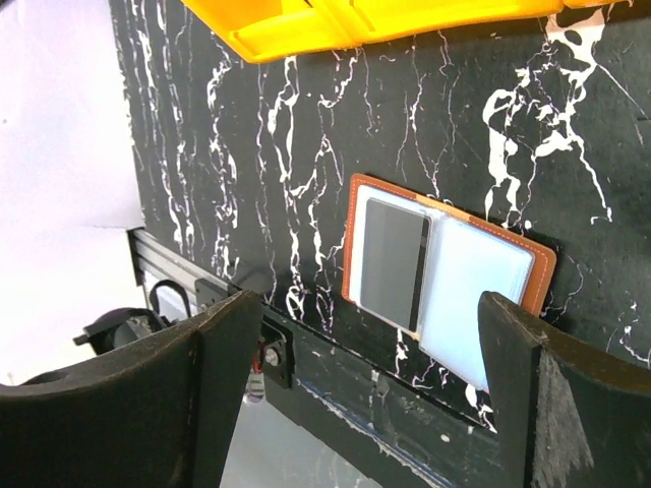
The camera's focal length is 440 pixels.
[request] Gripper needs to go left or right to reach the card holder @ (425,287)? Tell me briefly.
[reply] Relative to the gripper, the card holder @ (425,287) is on the right.
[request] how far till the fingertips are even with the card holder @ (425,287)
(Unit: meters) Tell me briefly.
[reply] To be level with the card holder @ (425,287), the gripper must still advance 0.084 meters.
